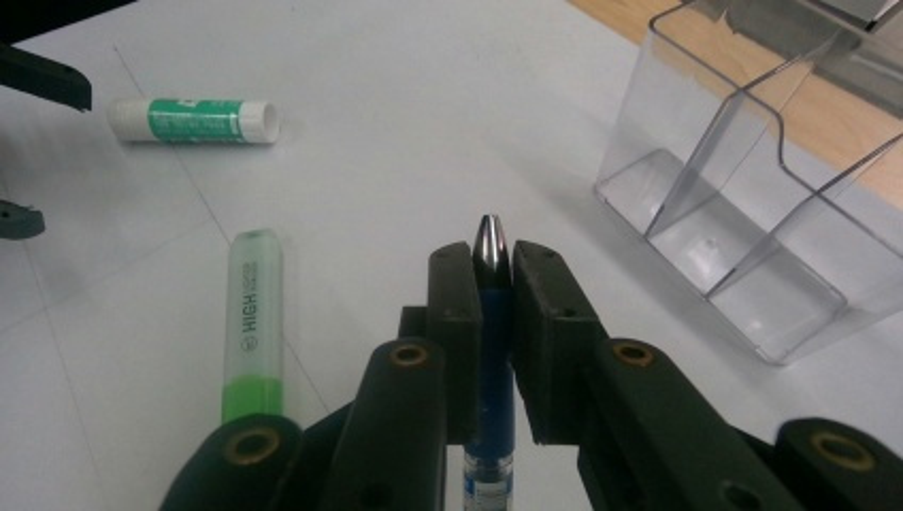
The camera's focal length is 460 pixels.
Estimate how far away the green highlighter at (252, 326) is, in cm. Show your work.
True size ~ 2.4 cm
Edges: (226, 326), (280, 326)
Apparent size = 280 - 226 = 54 px
Distance from the camera = focal length * true size / apparent size = 460 * 2.4 / 54 = 20.4 cm
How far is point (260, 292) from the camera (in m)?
0.221
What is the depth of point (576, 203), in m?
0.258
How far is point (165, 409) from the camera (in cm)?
20.8
